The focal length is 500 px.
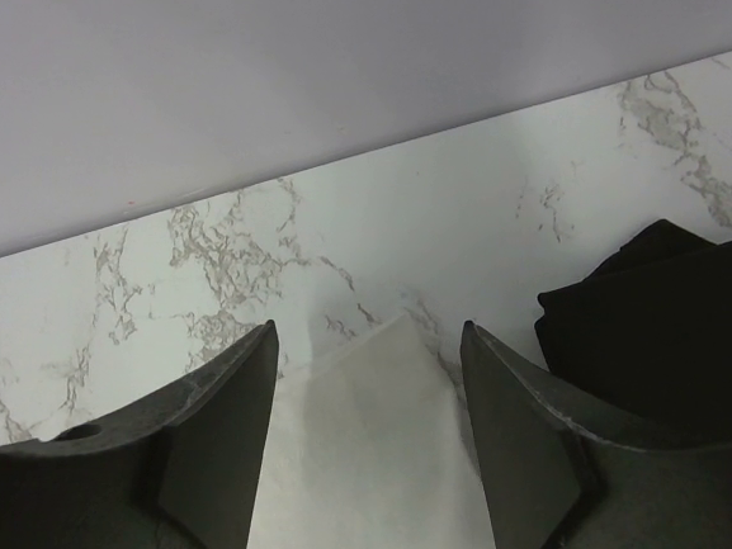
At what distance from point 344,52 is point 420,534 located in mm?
141

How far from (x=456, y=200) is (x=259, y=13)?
8.3 cm

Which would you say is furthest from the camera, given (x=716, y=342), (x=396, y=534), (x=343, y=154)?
(x=343, y=154)

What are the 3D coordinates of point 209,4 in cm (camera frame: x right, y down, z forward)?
(-3.6, -6.2, 11.3)

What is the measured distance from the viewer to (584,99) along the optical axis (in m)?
0.161

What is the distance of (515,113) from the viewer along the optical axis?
0.166m

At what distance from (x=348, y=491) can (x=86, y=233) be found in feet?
0.490

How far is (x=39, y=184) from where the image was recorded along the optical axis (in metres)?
0.174

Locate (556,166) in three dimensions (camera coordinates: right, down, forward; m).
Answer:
(0.062, -0.035, 0.160)

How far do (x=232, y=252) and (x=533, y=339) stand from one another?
11.1 cm

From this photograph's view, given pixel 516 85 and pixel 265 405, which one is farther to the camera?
pixel 516 85

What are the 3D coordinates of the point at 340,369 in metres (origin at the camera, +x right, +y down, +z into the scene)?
(-0.008, 0.032, 0.166)

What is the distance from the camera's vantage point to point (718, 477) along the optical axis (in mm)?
43

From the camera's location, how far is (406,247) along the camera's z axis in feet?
0.553

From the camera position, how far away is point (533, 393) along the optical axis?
91 millimetres

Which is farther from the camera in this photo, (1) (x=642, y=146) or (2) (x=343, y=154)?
(2) (x=343, y=154)

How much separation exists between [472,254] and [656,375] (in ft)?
0.206

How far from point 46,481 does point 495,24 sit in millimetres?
136

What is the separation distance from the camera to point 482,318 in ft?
0.514

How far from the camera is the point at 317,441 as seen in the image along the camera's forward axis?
163 mm

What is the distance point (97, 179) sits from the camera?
17.6cm

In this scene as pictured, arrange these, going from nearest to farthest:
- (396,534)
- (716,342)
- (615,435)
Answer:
1. (615,435)
2. (716,342)
3. (396,534)

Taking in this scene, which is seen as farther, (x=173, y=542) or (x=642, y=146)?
(x=642, y=146)
